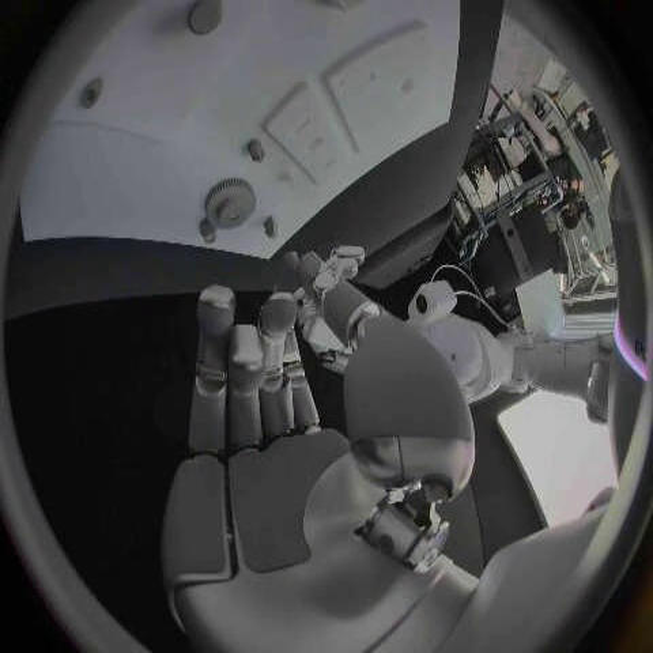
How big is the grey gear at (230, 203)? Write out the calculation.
Physical span ≈ 4.9 cm
Opposite edges: (230, 178), (230, 229)
Span in pixels = 229 − 178 = 51 px
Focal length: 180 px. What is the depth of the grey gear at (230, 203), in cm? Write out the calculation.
Depth = focal length × physical span / span in pixels = 180 × 4.9 / 51 = 17.3 cm
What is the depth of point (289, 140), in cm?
14.5
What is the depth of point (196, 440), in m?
0.074
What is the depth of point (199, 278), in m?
0.282
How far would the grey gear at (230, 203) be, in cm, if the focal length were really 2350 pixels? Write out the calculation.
Depth = focal length × physical span / span in pixels = 2350 × 4.9 / 51 = 225.8 cm
